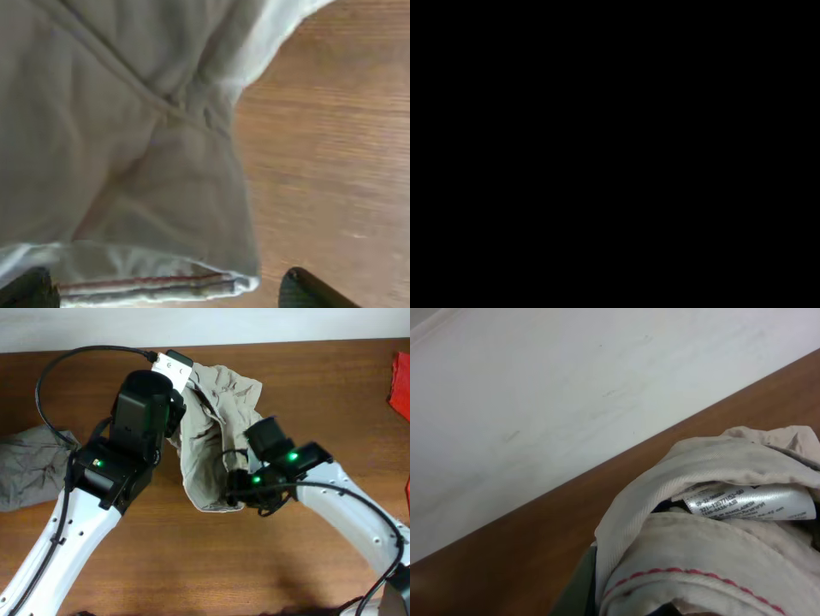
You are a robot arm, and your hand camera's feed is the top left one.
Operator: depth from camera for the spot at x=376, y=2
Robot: 6.0 in
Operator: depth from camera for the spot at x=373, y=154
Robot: 7.0 in
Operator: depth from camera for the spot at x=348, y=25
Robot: 6.3 in
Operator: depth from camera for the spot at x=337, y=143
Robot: 7.1 in
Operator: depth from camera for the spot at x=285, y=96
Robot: 7.0 in
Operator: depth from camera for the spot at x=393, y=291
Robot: 7.9 in
